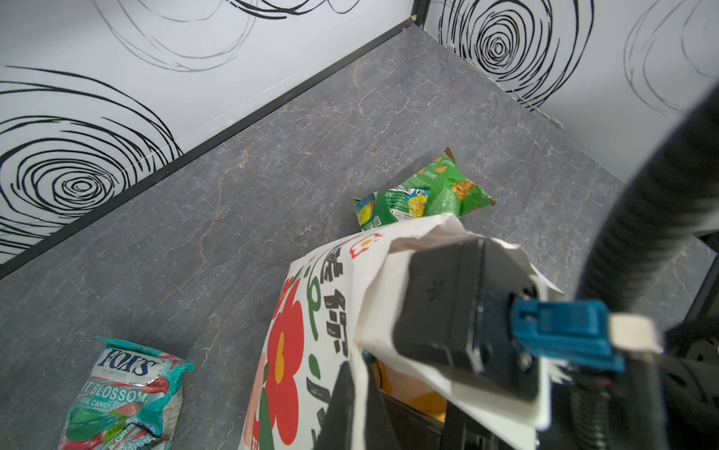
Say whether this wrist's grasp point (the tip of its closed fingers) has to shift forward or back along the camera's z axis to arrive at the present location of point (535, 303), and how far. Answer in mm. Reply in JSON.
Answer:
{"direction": "back", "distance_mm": 33}

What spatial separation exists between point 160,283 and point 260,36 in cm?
40.1

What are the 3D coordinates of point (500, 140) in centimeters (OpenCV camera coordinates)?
(27.7, -15.8, 48.5)

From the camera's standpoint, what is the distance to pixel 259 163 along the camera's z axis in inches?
17.35

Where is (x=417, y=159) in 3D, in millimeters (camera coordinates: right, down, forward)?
(111, -118, 461)

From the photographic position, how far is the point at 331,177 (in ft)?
1.436

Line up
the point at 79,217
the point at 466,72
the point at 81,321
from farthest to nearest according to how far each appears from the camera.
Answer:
the point at 466,72, the point at 79,217, the point at 81,321

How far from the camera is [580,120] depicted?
0.512 metres

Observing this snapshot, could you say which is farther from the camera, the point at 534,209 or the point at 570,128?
the point at 570,128

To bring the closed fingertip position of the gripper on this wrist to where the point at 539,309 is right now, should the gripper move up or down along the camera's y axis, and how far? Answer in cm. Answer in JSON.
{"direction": "up", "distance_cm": 3.2}

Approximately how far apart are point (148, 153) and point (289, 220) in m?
0.269

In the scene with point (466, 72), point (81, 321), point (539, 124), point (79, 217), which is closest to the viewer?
point (81, 321)

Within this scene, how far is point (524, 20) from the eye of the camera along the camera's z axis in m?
0.491

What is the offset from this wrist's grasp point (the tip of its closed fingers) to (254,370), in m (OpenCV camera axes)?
(-0.136, 0.124, 0.235)

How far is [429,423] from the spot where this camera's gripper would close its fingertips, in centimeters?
6.1

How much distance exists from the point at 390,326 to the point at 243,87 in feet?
1.706

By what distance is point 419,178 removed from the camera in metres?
0.388

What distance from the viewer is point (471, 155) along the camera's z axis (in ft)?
1.541

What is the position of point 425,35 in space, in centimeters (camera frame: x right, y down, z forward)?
(16.0, -42.2, 58.6)

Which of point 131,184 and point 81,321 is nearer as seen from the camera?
point 81,321

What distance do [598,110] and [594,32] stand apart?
129 mm

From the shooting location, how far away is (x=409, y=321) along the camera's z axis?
6.8cm

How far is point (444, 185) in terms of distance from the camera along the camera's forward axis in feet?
1.187

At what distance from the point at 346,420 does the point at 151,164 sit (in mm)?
539

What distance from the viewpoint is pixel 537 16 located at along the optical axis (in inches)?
18.59

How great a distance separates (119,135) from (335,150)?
0.333 metres
